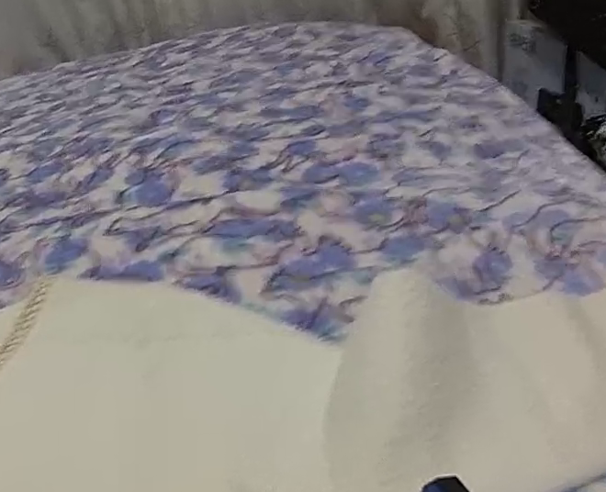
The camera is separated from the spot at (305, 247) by 538 millimeters.
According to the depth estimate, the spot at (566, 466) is 318 millimeters from the camera.
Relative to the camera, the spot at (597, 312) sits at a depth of 443 millimeters.
